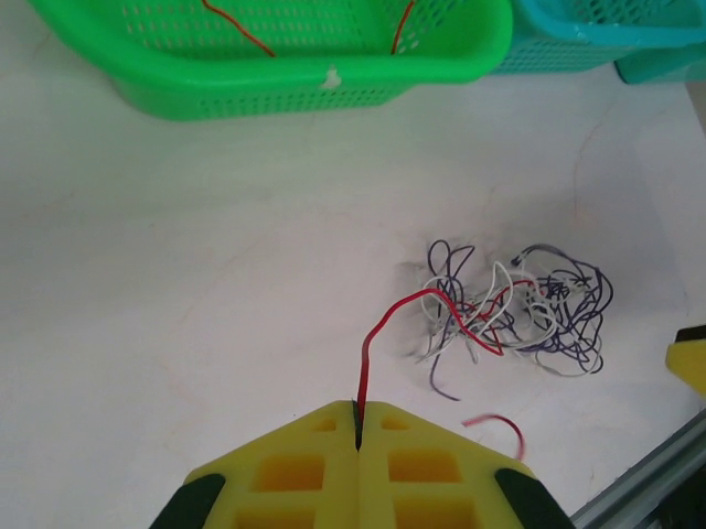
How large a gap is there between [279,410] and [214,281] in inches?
3.31

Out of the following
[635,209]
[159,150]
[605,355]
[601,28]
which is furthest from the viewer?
[635,209]

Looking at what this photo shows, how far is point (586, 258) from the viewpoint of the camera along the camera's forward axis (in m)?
0.403

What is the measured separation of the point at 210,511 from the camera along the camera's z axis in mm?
55

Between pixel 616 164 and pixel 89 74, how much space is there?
0.480 m

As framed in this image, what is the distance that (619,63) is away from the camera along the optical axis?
0.492 m

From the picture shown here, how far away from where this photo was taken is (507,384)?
33.0 cm

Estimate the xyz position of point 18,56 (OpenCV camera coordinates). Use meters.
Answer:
(-0.181, -0.112, 0.232)

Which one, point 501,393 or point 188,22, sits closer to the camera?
point 188,22

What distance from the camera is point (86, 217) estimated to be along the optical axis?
23.0 cm

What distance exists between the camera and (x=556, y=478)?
33.1 centimetres

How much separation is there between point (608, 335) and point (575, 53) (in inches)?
9.85

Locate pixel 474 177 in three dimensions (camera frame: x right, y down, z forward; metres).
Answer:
(0.101, -0.072, 0.362)

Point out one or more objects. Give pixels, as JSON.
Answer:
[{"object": "red cable", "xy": [366, 362]}]

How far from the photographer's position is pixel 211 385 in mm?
239

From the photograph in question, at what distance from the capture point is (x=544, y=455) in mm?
330

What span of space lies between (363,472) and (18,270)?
22.4 cm

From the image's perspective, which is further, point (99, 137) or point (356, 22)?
point (356, 22)
